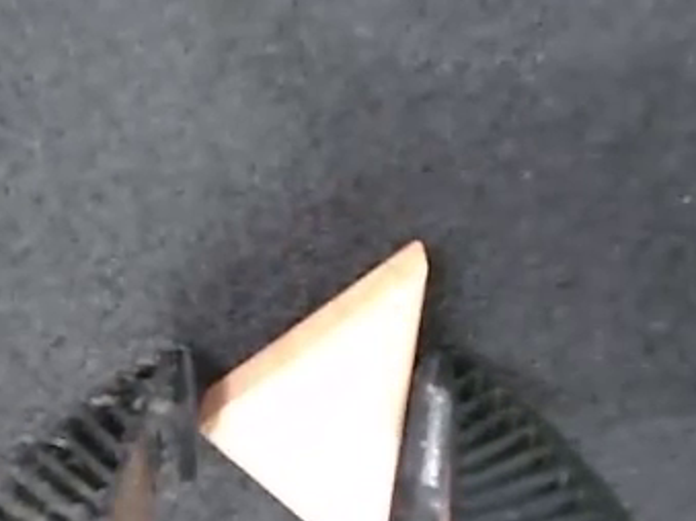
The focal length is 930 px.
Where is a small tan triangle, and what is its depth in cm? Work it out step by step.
Location: (325, 417)
Opposite edges: (219, 382), (405, 412)
Size in pixels = √((405 − 219)² + (412 − 382)²) = 188 px
Actual size ≈ 2.3 cm
Depth = focal length × actual size ÷ size in pixels = 930 × 2.3 ÷ 188 = 11.4 cm
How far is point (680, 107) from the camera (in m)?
0.099
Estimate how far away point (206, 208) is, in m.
0.106
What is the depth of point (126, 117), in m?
0.102
